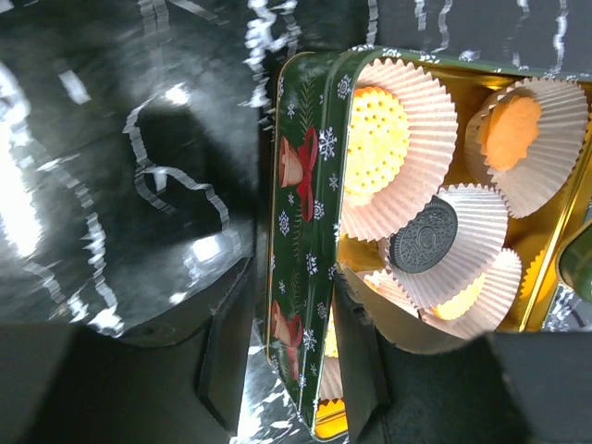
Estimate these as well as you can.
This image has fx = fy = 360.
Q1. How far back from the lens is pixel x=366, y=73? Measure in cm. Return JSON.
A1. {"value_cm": 14.4}

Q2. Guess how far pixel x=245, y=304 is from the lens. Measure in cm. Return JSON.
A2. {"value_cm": 12.3}

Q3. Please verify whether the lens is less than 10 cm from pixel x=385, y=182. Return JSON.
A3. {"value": false}

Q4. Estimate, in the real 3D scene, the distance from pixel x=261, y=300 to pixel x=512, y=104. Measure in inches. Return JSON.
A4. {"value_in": 6.4}

